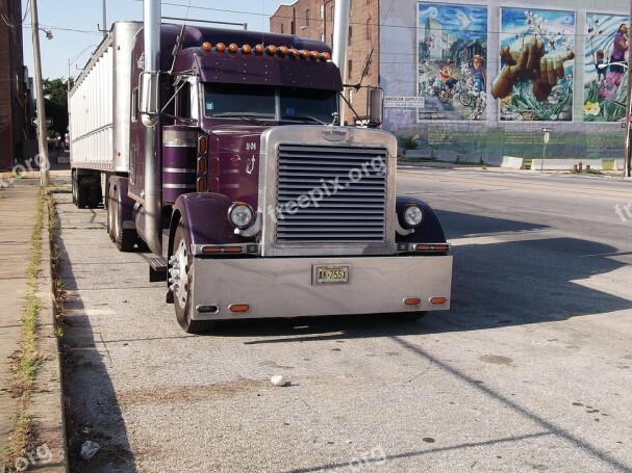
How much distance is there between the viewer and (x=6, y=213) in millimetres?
19239

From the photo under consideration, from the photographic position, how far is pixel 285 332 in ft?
25.8

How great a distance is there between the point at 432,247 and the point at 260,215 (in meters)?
1.73

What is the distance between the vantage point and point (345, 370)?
655cm

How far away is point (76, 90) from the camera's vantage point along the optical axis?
20925 millimetres

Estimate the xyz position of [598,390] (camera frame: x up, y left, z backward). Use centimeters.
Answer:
(-115, -210, -597)

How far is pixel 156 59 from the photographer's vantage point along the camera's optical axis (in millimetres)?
8906

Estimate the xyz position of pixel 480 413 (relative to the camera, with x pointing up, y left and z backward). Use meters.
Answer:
(-1.20, -1.12, -5.48)

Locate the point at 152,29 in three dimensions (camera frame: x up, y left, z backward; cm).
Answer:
(224, 176, -878)

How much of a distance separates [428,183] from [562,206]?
1065 centimetres

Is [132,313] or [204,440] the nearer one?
[204,440]

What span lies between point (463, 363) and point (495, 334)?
3.73ft

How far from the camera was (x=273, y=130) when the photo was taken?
24.1 feet

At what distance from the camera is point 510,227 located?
1643 centimetres

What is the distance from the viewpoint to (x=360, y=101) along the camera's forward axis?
12.1m

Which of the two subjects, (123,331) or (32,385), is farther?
(123,331)

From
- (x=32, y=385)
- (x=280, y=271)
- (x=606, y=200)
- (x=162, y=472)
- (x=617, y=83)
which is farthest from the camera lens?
(x=617, y=83)

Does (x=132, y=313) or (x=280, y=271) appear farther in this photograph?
(x=132, y=313)

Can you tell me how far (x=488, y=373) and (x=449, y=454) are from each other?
175 centimetres

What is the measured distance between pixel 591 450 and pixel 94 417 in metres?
3.18

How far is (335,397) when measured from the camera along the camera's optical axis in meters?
5.84

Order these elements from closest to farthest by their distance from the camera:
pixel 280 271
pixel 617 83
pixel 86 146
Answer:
pixel 280 271
pixel 86 146
pixel 617 83

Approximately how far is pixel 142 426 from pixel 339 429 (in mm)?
1268
